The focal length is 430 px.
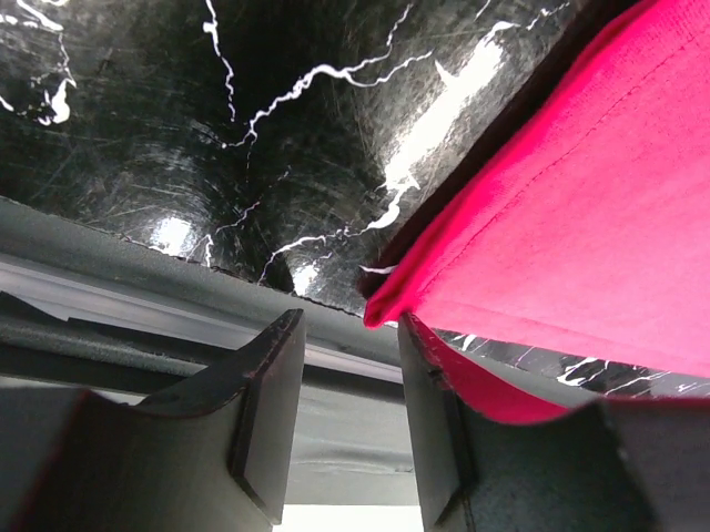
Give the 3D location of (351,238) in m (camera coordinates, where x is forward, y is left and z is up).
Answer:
(0.123, 0.002, 0.009)

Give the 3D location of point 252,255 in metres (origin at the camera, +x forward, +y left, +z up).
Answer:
(0.120, 0.029, 0.004)

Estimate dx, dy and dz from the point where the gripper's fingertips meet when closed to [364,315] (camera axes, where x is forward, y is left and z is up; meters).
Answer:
(0.001, -0.005, 0.004)

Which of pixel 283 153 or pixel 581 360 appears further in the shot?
pixel 581 360

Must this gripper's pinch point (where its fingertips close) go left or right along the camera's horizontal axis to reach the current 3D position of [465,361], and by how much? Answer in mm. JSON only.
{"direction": "right", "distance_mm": 27}

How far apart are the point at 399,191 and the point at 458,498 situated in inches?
2.89

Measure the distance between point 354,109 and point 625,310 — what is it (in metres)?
0.156

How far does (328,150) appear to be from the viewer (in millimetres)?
102

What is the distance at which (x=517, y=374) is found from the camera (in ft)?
0.680

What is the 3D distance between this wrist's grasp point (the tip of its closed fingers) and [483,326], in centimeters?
5.5

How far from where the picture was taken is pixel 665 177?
0.429 feet

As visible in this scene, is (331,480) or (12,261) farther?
(331,480)

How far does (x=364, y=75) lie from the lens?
9.1 cm

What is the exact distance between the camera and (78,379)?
0.134m

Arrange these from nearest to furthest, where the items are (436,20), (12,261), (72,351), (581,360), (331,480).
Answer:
(436,20) < (12,261) < (72,351) < (581,360) < (331,480)

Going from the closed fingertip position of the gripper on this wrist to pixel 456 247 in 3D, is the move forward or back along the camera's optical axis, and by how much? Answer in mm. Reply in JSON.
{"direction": "back", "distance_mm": 19}

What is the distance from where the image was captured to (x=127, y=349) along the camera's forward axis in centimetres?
13.9

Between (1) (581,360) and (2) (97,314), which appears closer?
(2) (97,314)

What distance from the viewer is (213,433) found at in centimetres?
6.1

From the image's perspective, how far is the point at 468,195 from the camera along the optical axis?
0.116 meters

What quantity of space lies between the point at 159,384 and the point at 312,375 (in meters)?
0.057

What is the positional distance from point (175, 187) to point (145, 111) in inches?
0.74

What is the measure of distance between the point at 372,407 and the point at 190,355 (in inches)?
3.48

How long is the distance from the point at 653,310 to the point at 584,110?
0.426ft

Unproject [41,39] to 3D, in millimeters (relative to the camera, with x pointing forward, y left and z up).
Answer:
(75, 55, 41)

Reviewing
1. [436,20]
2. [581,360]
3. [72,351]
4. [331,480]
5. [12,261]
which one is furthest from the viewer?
[331,480]

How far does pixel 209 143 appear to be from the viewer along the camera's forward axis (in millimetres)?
95
